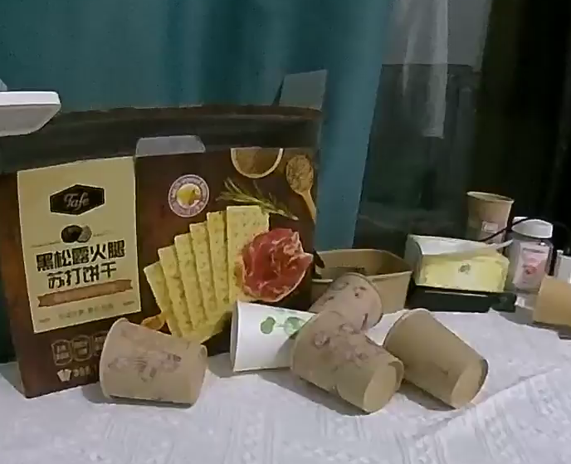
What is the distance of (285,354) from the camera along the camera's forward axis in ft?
1.57

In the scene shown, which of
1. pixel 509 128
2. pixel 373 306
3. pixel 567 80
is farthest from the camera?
pixel 509 128

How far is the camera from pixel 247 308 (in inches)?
19.18

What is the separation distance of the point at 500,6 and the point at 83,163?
127.7 centimetres

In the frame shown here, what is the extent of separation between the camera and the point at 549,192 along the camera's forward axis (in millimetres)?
1181

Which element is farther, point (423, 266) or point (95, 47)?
point (423, 266)

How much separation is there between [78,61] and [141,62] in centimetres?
7.4

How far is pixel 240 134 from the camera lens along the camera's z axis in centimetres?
50.1

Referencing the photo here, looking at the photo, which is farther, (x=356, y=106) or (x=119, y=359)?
(x=356, y=106)

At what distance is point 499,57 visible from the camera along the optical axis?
4.251ft

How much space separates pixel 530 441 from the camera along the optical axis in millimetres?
373

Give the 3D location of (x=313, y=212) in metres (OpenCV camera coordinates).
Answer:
(0.030, -0.021, 0.559)

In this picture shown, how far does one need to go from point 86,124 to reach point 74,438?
0.27 meters

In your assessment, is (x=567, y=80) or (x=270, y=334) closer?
(x=270, y=334)

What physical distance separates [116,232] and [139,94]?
0.615ft

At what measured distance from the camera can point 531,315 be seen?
2.141 ft

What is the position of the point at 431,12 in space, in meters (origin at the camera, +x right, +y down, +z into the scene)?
(0.408, -0.717, 1.470)

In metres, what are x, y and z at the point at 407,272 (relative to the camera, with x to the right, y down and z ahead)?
(0.156, 0.051, 0.646)

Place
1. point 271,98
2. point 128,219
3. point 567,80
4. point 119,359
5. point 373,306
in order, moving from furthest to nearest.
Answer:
1. point 567,80
2. point 271,98
3. point 373,306
4. point 128,219
5. point 119,359

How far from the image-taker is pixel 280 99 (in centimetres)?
63.5

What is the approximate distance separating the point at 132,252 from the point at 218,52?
0.28m

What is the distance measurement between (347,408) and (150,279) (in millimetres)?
225

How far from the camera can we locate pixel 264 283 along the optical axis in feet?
1.79
